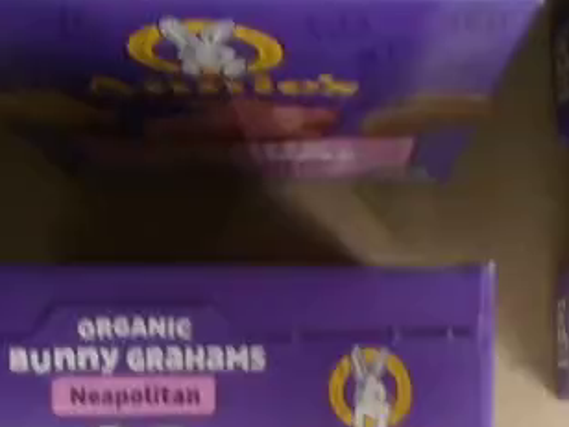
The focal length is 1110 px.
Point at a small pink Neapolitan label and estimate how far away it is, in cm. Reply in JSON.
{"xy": [135, 396], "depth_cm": 21.2}
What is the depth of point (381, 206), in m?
0.410
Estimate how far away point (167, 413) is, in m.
0.212
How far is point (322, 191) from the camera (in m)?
0.411
